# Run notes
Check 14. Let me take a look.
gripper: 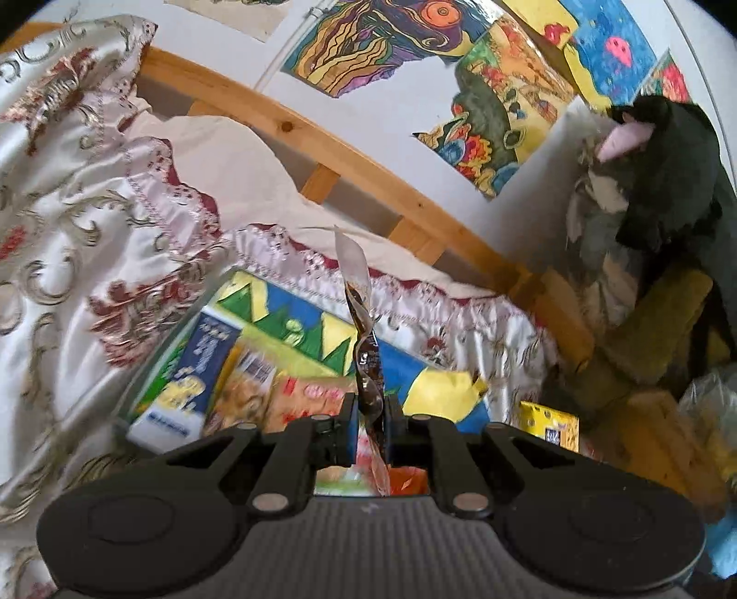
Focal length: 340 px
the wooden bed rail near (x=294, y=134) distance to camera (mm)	512
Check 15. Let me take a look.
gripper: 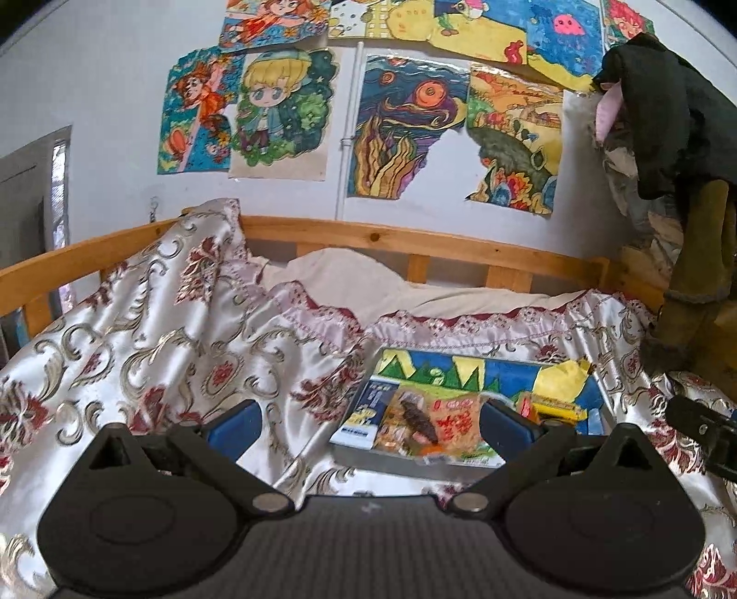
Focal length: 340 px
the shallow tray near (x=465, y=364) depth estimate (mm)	545
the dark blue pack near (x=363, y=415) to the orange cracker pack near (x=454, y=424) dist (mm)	109
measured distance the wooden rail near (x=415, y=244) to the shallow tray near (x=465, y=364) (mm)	328
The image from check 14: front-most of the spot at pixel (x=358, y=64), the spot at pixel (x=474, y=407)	spot at pixel (x=474, y=407)
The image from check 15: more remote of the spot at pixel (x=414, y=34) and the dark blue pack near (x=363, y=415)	spot at pixel (x=414, y=34)
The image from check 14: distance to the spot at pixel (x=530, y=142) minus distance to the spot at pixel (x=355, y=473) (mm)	378
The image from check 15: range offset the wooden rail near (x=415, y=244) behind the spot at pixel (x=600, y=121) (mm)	271
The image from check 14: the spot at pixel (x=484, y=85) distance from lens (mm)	544
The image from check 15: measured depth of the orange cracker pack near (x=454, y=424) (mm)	387
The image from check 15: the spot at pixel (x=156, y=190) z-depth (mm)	787
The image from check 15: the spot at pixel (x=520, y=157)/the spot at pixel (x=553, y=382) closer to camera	spot at pixel (x=553, y=382)
